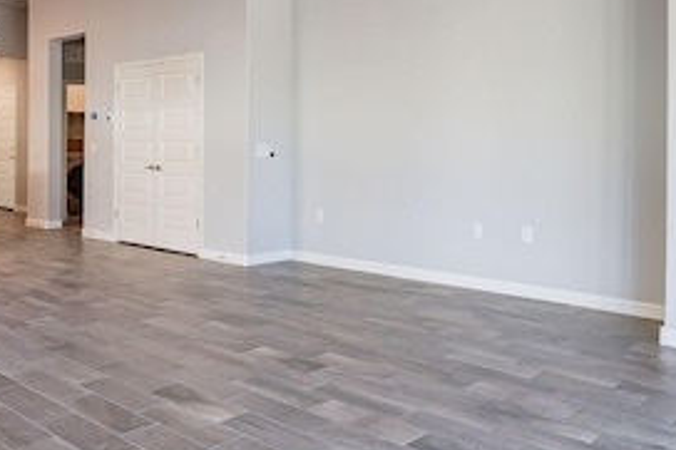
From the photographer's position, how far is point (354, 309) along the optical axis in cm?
524

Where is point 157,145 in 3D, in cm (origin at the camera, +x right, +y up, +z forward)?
(-197, 88, 764)

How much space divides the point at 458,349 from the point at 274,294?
1.80 metres

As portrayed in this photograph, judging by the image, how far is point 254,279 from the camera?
6.21 m

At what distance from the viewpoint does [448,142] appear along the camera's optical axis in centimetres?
601

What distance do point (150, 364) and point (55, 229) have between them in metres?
6.11

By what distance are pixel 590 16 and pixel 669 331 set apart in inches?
86.9

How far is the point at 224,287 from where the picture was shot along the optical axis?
231 inches

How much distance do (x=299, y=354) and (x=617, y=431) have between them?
1.66 metres

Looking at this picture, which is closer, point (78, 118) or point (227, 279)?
point (227, 279)

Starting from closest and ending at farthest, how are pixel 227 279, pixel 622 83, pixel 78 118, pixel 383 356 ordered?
pixel 383 356 < pixel 622 83 < pixel 227 279 < pixel 78 118

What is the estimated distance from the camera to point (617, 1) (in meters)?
5.02

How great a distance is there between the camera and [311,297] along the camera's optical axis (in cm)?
560

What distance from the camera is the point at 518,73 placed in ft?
18.2

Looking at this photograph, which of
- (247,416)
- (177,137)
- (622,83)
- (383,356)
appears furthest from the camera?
(177,137)

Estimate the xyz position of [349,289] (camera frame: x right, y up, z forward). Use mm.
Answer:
(67, -490, 5903)

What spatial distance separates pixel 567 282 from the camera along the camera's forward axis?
549 centimetres

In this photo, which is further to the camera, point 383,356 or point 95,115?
point 95,115

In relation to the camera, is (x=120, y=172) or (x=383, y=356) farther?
(x=120, y=172)

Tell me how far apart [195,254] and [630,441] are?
497 cm

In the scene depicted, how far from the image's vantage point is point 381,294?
5736 mm

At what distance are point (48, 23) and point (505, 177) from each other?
6417mm

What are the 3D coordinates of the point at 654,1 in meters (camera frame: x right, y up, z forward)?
(2.11, 1.52, 4.86)
